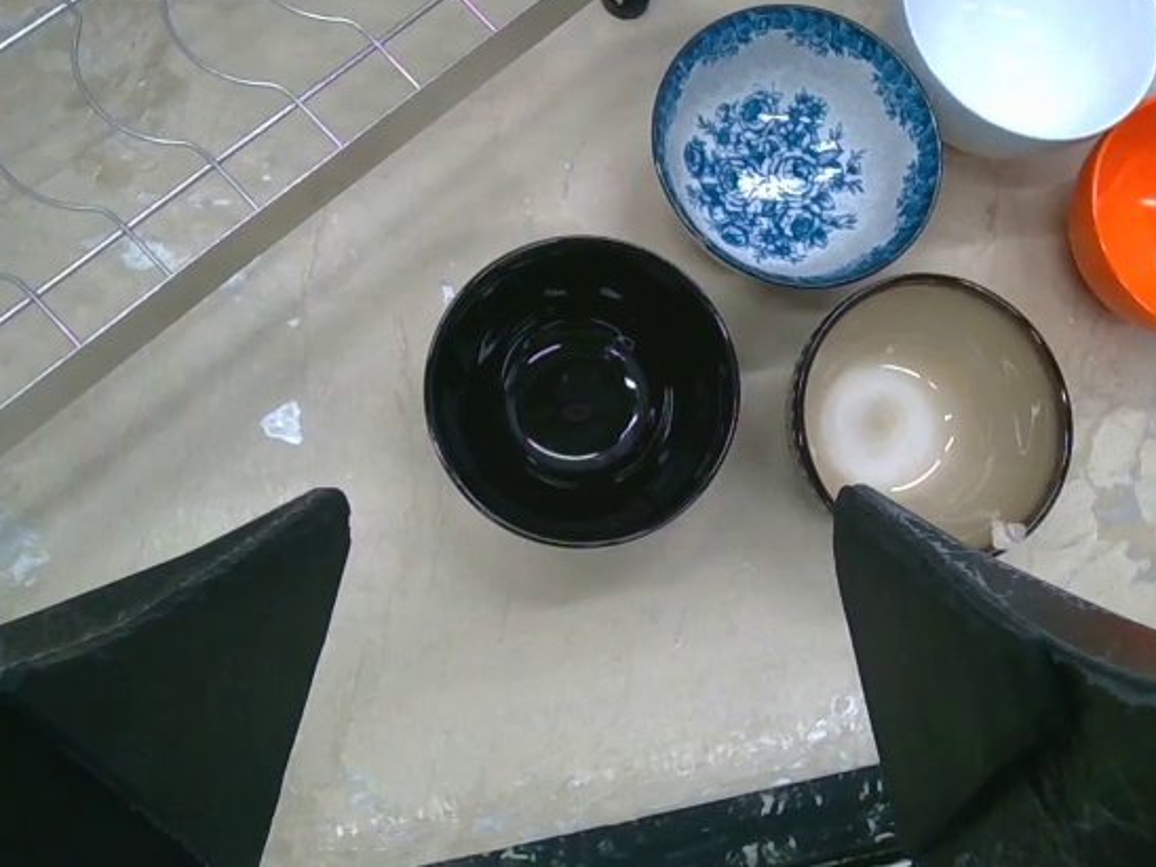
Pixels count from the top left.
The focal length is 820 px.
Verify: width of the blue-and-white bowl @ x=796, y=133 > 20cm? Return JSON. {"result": false}
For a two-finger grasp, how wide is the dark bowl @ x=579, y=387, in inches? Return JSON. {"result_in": 4.4}
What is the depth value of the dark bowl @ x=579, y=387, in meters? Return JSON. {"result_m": 0.341}
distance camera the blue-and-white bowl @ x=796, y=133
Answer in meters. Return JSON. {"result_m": 0.371}
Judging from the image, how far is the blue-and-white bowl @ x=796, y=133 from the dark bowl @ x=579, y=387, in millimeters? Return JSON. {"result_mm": 152}
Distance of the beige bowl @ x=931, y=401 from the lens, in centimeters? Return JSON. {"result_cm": 36.6}
